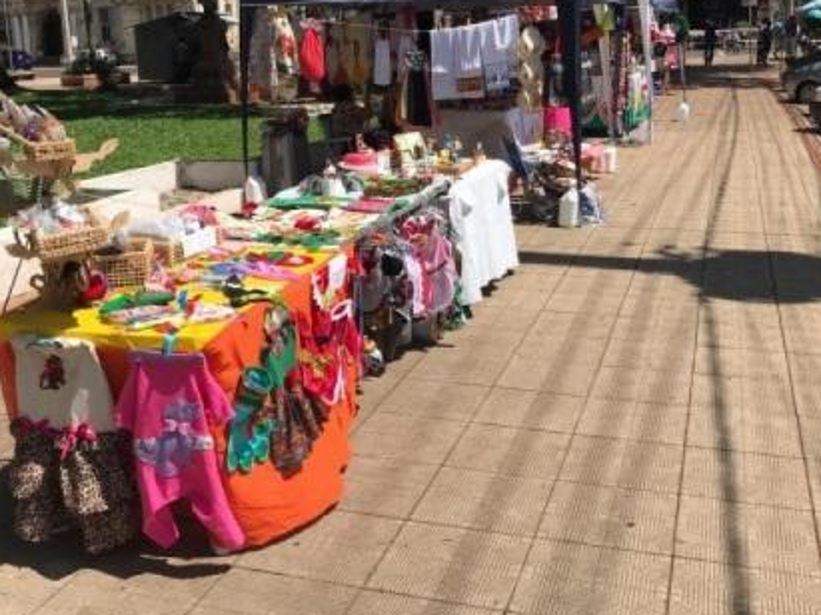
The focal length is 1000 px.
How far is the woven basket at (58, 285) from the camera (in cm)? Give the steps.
Edge pixels: (33, 282), (83, 282)
Physical span ≈ 21.2 cm
Apparent span = 83 − 33 = 50 px
Depth = focal length × physical span ÷ apparent span = 1000 × 21.2 ÷ 50 = 424.0 cm
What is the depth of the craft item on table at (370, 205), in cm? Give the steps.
Edge pixels: (347, 205), (392, 205)
Physical span ≈ 28.4 cm
Apparent span = 392 − 347 = 45 px
Depth = focal length × physical span ÷ apparent span = 1000 × 28.4 ÷ 45 = 631.1 cm
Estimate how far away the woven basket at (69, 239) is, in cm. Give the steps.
Edge pixels: (27, 249), (111, 235)
Physical span ≈ 34.2 cm
Apparent span = √((111 − 27)² + (249 − 235)²) = 85 px
Depth = focal length × physical span ÷ apparent span = 1000 × 34.2 ÷ 85 = 402.4 cm
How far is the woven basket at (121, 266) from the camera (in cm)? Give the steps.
Edge pixels: (94, 263), (155, 263)
Physical span ≈ 27.3 cm
Apparent span = 155 − 94 = 61 px
Depth = focal length × physical span ÷ apparent span = 1000 × 27.3 ÷ 61 = 447.5 cm
